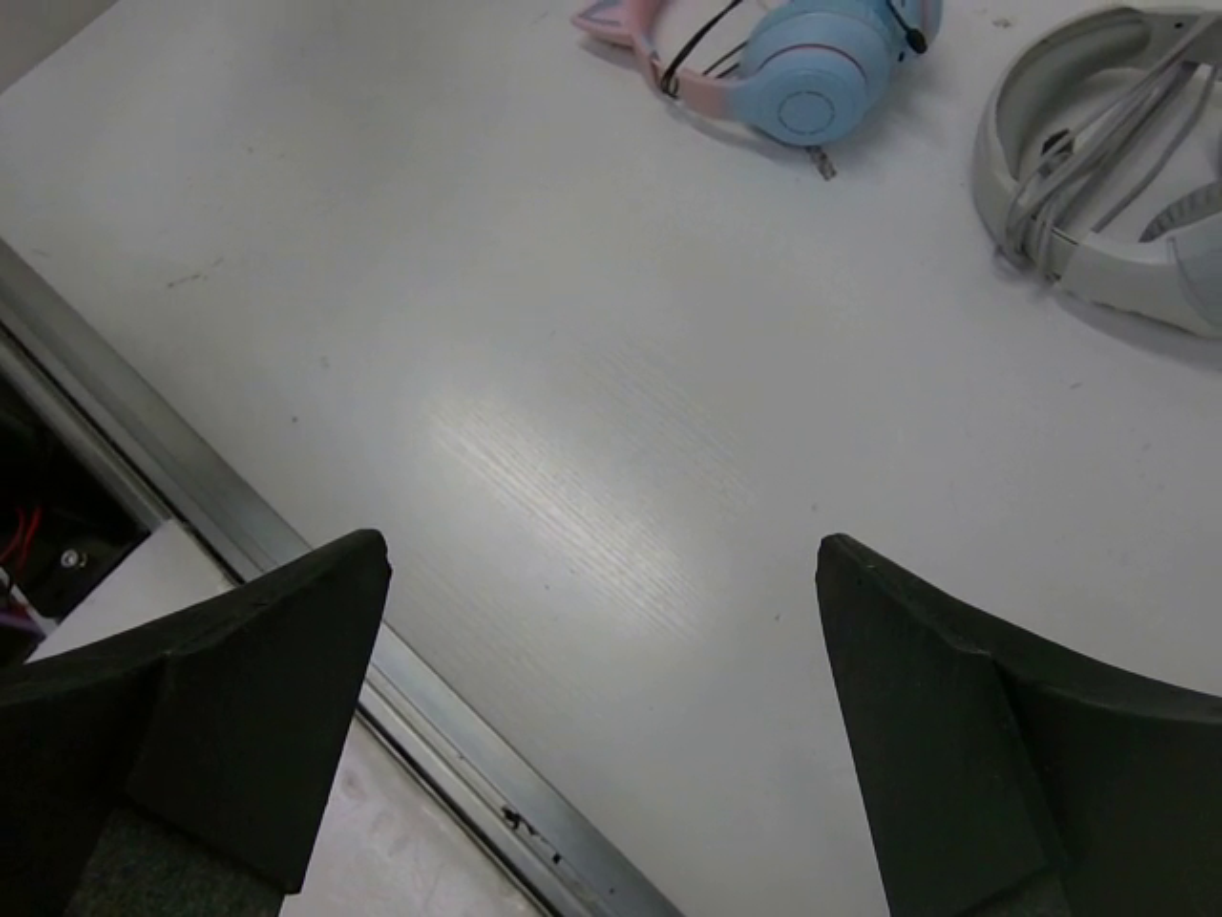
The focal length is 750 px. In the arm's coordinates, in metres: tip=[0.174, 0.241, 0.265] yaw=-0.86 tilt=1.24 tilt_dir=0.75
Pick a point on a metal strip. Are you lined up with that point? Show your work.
Metal strip: at (510, 816)
Where the gripper would land if lowered vertically: (681, 668)
Gap right in the image: about -0.086 m
Gap up in the image: about -0.071 m
Image right, in the arm's axes = (cos(yaw), sin(yaw)) = (cos(-0.86), sin(-0.86)) = (0.652, -0.758)
Image up, in the arm's axes = (-sin(yaw), cos(yaw)) = (0.758, 0.652)
Move = gap right * image right + gap up * image up = -0.086 * (0.652, -0.758) + (-0.071) * (0.758, 0.652) = (-0.110, 0.019) m
New position = tip + move = (0.174, 0.241) + (-0.110, 0.019) = (0.064, 0.260) m
Distance to move = sqrt((-0.110)^2 + 0.019^2) = 0.112 m
Lined up (within 0.02 m)? 0.112 >= 0.02, so no
